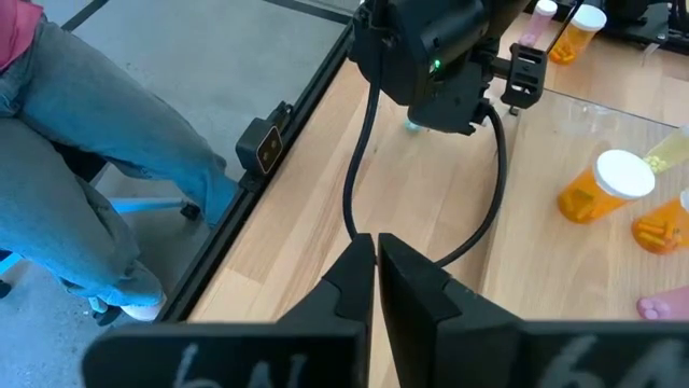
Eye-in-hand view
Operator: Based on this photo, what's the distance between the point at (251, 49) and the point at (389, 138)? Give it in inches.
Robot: 58.4 in
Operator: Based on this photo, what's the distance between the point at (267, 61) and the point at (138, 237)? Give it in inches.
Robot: 37.5 in
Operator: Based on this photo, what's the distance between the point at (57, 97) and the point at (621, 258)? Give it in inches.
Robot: 35.6 in
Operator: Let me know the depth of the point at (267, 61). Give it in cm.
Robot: 163.8 cm
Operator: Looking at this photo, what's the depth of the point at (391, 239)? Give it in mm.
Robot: 102 mm
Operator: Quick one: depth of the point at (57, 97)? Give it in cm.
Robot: 65.7 cm
